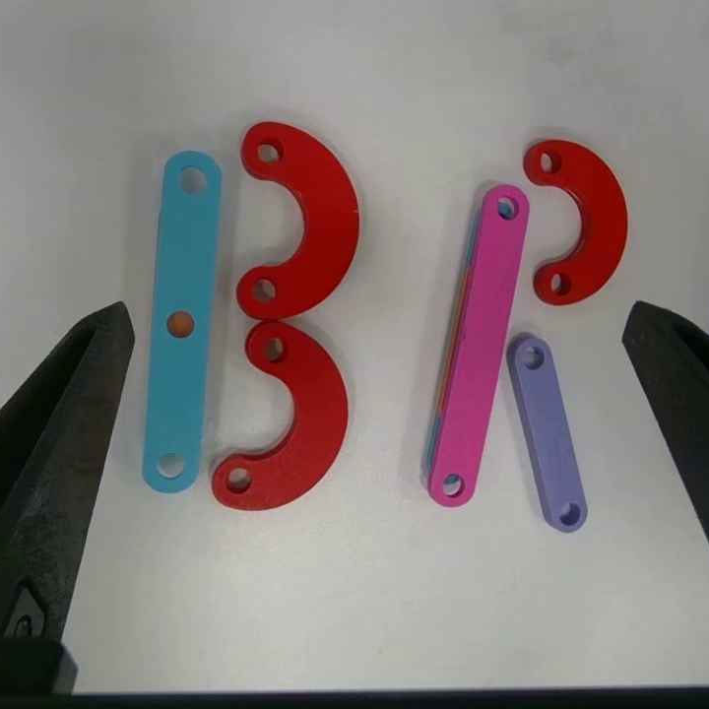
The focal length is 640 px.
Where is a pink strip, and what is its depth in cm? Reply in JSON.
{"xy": [500, 229], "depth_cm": 25.4}
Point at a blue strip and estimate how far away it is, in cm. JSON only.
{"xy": [189, 208], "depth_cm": 22.1}
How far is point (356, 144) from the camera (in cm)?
24.7
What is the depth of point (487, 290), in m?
0.254
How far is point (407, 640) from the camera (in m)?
0.265
